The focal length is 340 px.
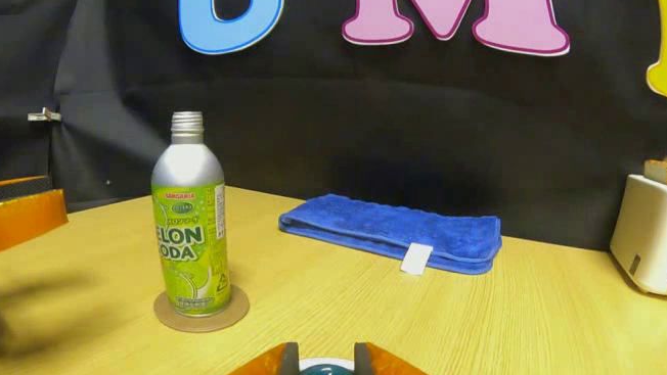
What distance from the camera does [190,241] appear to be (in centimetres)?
26.0

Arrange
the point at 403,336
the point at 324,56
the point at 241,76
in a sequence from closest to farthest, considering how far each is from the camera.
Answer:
the point at 403,336 < the point at 324,56 < the point at 241,76

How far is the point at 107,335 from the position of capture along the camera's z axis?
223 millimetres

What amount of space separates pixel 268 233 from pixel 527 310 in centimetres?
40.8

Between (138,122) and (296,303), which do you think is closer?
(296,303)

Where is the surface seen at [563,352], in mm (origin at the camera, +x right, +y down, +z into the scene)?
(219, 171, 214)

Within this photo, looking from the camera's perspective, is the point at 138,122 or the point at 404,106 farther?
the point at 138,122

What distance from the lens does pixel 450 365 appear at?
22.2 cm

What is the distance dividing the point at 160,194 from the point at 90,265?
25.1 cm

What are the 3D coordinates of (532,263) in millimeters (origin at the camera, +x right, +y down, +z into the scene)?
(306, 126, 424)

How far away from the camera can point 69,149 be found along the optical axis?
0.819 m

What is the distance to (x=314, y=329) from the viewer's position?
0.915ft

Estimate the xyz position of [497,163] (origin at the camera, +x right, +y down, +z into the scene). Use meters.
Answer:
(0.277, -0.048, 0.505)

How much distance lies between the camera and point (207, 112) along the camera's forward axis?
2.458 ft

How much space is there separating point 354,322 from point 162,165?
0.794 feet

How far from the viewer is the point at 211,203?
26.7 centimetres

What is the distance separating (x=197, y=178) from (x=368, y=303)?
22.5 cm

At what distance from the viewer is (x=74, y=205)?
2.804ft

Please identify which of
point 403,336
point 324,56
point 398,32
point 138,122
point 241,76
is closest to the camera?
point 403,336

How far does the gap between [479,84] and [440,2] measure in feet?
0.560

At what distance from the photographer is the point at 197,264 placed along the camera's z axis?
0.268 meters

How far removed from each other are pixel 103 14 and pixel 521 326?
148.3cm
